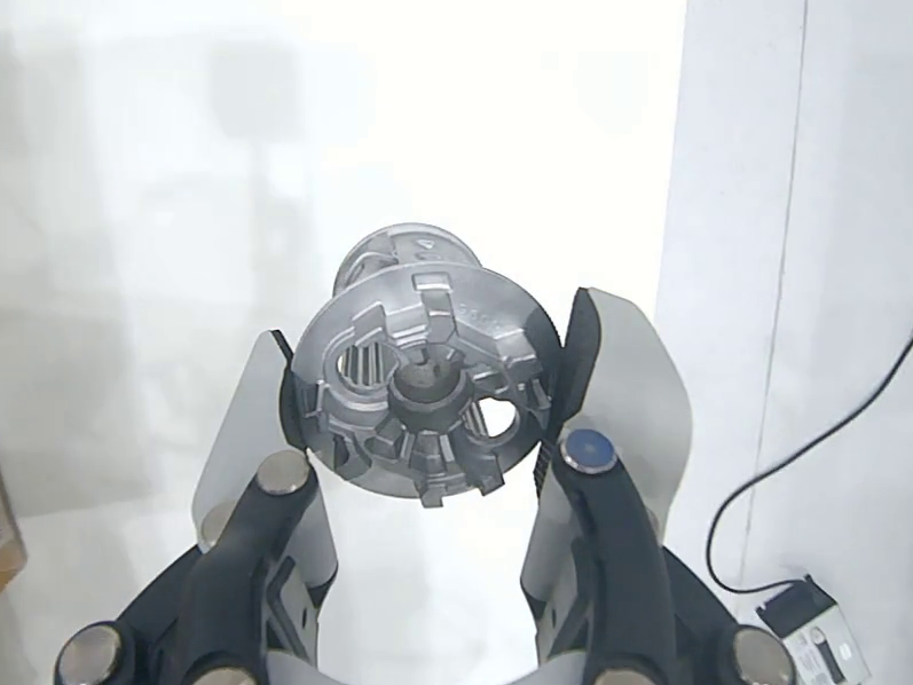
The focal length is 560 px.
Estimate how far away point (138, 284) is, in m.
0.27
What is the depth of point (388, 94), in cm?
26.1
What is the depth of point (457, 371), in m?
0.10
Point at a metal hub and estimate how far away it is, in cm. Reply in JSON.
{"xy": [424, 335], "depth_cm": 10.3}
